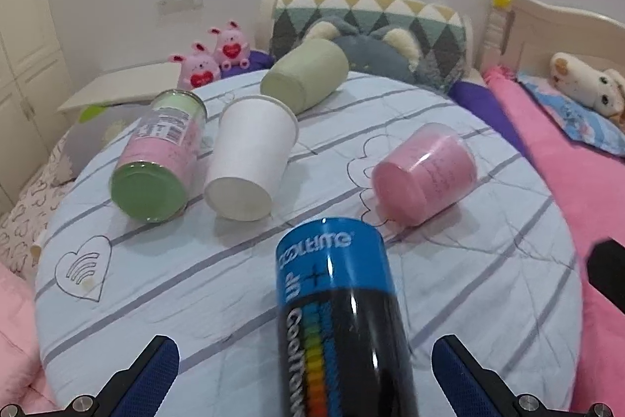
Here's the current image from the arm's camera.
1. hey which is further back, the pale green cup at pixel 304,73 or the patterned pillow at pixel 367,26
the patterned pillow
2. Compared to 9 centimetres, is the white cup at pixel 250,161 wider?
no
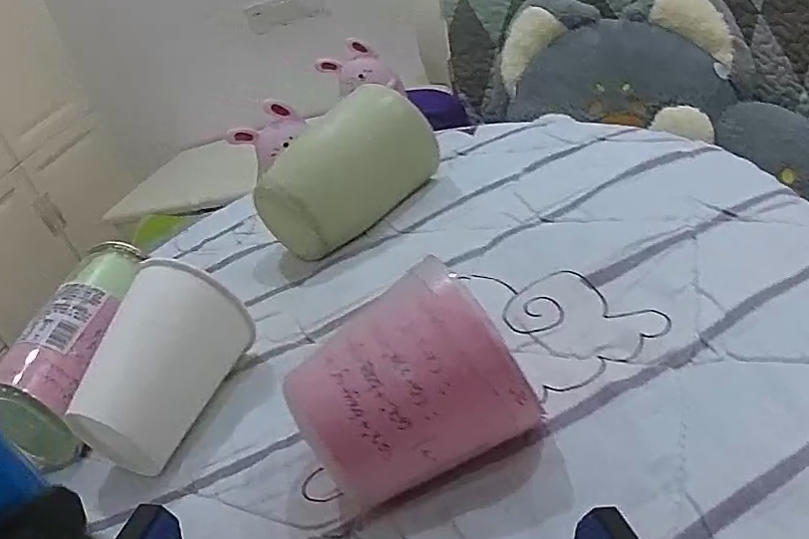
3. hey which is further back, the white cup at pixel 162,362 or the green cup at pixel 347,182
the green cup
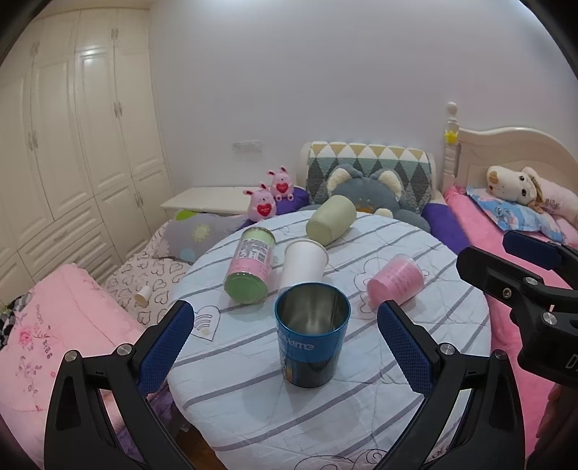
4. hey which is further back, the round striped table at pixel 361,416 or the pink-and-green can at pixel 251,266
the pink-and-green can
